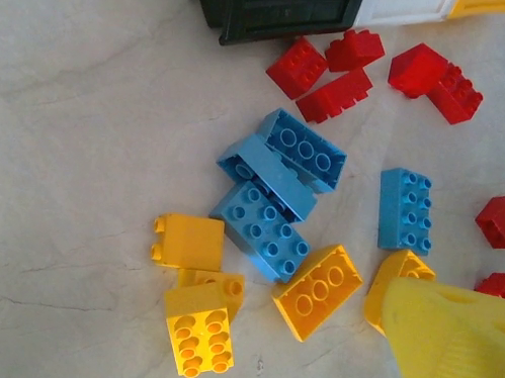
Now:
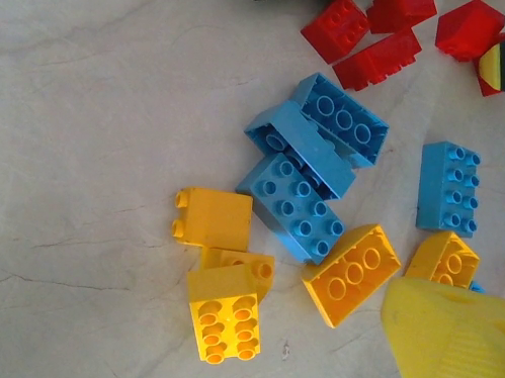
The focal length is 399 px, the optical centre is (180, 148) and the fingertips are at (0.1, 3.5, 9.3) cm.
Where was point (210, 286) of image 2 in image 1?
[184, 303]
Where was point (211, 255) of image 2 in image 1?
[186, 275]
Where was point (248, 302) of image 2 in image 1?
[219, 316]
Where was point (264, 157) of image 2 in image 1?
[235, 185]
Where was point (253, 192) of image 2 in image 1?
[224, 217]
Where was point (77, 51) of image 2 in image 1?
[64, 92]
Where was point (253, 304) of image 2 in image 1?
[224, 318]
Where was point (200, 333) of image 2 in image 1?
[177, 347]
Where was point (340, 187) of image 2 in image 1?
[303, 211]
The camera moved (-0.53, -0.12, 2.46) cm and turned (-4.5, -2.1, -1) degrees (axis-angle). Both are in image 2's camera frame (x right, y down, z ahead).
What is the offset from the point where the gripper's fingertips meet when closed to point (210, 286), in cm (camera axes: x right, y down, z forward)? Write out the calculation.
Match in image 1: (184, 303)
Lens distortion: small
With the camera's turn undone = (184, 303) rotated by (4.5, 2.1, 1) degrees = (196, 268)
Parallax in y = 268 - 286 = -18 px
Pixels from centre = 268 - 148 = 120 px
Depth = (focal length * move down - pixels from centre * move ahead) / parallax = (399 * (-0.12) - 120 * 2.46) / (-18) = (-47.88 - 295.2) / (-18) = -343.08 / (-18) = 19.1 cm
Right of the camera = (x - centre x) * depth / focal length = (210 - 180) * 19.1 / 399 = 1.4 cm
Down from the camera = (y - centre y) * depth / focal length = (286 - 148) * 19.1 / 399 = 6.6 cm
From the fingertips = (right, down, depth) - fingertips = (1.4, 6.6, 19.1) - (0.1, 3.5, 9.3) = (1.3, 3.1, 9.8) cm
Between the fingers? no
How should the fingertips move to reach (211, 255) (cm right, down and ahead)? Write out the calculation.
Match in image 1: (186, 275)
Lens distortion: small, but there's too little parallax to triangulate reliably
Depth ≈ 21.9 cm
Right of the camera = (x - centre x) * depth / focal length = (211 - 180) * 21.9 / 399 = 1.7 cm
Down from the camera = (y - centre y) * depth / focal length = (255 - 148) * 21.9 / 399 = 5.9 cm
From the fingertips = (right, down, depth) - fingertips = (1.7, 5.9, 21.9) - (0.1, 3.5, 9.3) = (1.6, 2.4, 12.6) cm
Between the fingers? no
